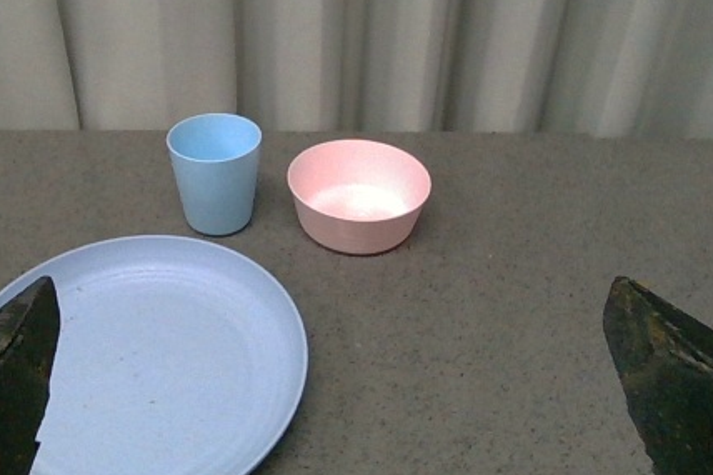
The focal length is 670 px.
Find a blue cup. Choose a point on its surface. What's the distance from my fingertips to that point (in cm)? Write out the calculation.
Where the fingertips would meet: pixel (316, 293), depth ≈ 10.0 cm
Blue cup: pixel (215, 172), depth ≈ 51.4 cm
Forward = object depth - fingertip depth = 51.4 - 10.0 = 41.4 cm
Right of the fingertips ≈ -4.5 cm
Down from the fingertips ≈ -0.1 cm
Straight-line distance = sqrt(forward^2 + right^2 + down^2) = sqrt(41.4^2 + (-4.5)^2 + (-0.1)^2) = 41.6 cm
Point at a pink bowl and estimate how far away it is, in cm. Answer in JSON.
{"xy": [358, 195], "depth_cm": 59.9}
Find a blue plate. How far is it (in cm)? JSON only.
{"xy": [155, 377], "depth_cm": 42.6}
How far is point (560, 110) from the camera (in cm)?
72.7
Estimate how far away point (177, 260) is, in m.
0.506
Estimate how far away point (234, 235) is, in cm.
55.8
